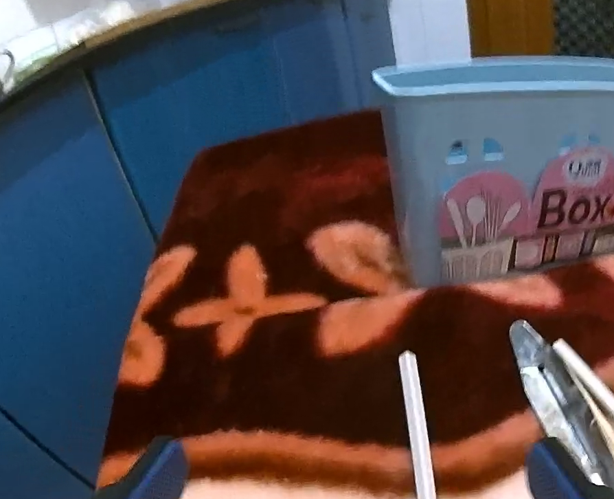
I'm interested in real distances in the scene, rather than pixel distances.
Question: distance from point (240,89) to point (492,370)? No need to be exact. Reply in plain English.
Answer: About 31 inches apart.

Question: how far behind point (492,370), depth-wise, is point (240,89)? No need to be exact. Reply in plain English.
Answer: Looks like 26 inches.

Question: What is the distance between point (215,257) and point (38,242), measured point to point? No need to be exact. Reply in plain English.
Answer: Best guess: 15 inches.

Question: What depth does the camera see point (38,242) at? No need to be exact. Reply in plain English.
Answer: 20 inches, roughly.

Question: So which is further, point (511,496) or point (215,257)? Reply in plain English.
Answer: Point (215,257), it's more distant.

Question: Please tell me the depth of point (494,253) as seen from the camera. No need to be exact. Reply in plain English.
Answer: 9 inches, roughly.

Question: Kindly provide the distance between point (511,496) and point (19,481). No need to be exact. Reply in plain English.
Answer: About 26 inches, straight-line.

